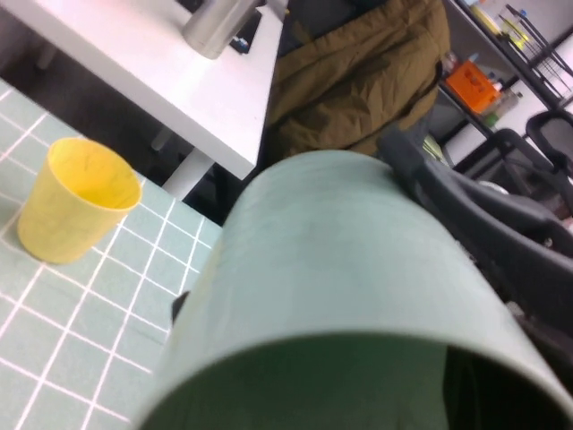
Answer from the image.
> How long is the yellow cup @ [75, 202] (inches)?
Around 4.0 inches long.
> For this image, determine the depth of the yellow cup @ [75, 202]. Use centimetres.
The camera is 39.2 centimetres from the yellow cup @ [75, 202].
